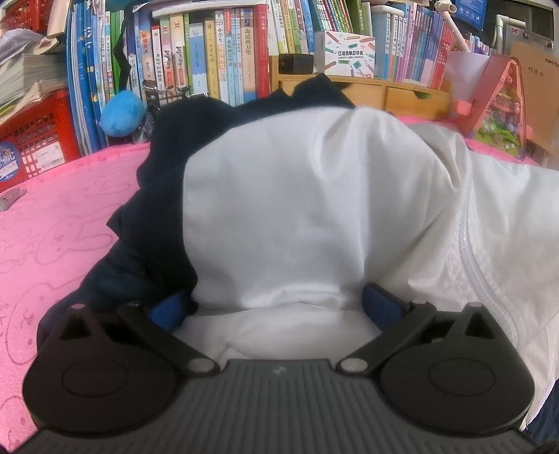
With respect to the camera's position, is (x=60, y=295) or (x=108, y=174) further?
(x=108, y=174)

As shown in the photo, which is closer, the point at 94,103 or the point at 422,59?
the point at 94,103

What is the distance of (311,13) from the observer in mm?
399

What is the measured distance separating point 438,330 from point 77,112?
50.4 centimetres

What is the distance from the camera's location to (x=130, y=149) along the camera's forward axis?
13.87 inches

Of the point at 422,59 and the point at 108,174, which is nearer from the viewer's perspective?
the point at 108,174

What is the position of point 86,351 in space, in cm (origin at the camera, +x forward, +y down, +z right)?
(5.3, 3.5, -5.5)

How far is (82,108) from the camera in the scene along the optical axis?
1.008 feet

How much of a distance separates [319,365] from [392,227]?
84 millimetres

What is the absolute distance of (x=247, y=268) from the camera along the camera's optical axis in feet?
0.388

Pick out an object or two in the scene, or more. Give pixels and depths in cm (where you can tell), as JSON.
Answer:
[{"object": "crowded bookshelf", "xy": [217, 52], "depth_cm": 38.4}, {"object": "red crate", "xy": [35, 140]}, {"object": "tabletop", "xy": [52, 217], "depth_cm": 22.2}]

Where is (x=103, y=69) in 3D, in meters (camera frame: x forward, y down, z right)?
(0.293, -0.253, -0.282)

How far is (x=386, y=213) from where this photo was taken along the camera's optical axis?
120 mm

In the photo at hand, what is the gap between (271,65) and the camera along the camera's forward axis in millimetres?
397

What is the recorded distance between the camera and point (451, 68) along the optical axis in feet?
1.573

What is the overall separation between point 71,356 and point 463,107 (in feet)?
2.267

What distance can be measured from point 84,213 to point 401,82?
2.095 feet

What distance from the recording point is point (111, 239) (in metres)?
0.196
